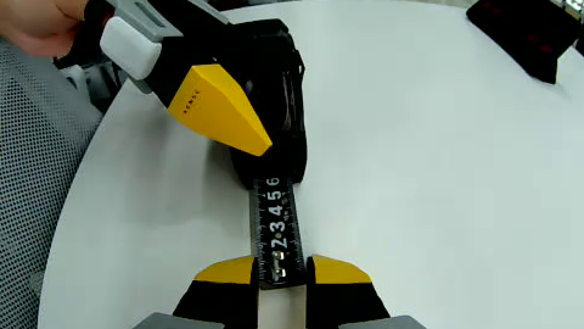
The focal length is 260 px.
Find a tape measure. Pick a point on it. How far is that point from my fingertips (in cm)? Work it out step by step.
Where the fingertips would meet: pixel (290, 246), depth ≈ 12.5 cm
Tape measure: pixel (273, 205), depth ≈ 13.9 cm
Ahead = object depth - fingertip depth = 13.9 - 12.5 = 1.4 cm
Right of the fingertips ≈ -0.9 cm
Down from the fingertips ≈ -1.9 cm
Straight-line distance = √(ahead² + right² + down²) = √(1.4² + (-0.9)² + (-1.9)²) = 2.5 cm
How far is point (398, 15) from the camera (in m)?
0.367
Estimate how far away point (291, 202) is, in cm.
14.0
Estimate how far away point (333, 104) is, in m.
0.217
